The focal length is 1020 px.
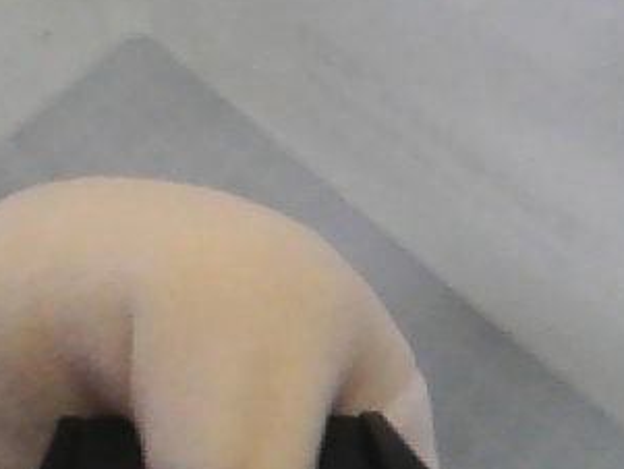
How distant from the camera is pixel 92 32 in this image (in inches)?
18.62

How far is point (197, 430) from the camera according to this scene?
0.320ft

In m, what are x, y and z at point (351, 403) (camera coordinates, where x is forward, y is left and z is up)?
(0.115, -0.004, -0.019)

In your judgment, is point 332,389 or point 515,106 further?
point 515,106

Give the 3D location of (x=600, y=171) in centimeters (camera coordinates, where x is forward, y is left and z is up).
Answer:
(30.1, -8.1, 1.8)

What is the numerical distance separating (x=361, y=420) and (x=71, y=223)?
0.127 feet

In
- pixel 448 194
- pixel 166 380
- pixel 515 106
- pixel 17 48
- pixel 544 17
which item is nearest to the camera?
pixel 166 380

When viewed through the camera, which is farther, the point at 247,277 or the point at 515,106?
the point at 515,106

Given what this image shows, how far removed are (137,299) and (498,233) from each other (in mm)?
278

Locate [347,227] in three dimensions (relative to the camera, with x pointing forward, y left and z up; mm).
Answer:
(432, -15, 3)

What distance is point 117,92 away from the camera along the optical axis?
46.7cm

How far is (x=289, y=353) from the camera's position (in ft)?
0.35

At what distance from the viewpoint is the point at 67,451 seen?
0.340 feet

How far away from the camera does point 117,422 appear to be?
0.355 ft

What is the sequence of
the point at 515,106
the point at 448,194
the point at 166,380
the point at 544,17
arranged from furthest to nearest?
1. the point at 448,194
2. the point at 515,106
3. the point at 544,17
4. the point at 166,380

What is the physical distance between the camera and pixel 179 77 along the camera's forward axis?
469 mm

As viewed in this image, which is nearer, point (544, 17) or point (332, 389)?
point (332, 389)

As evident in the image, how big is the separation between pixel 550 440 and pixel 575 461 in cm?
1.1

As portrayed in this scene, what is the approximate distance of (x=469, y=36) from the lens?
29.9 centimetres

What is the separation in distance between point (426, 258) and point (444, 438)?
0.236 ft

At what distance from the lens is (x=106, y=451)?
103 millimetres

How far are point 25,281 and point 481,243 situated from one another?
0.953ft

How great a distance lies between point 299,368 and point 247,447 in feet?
0.04
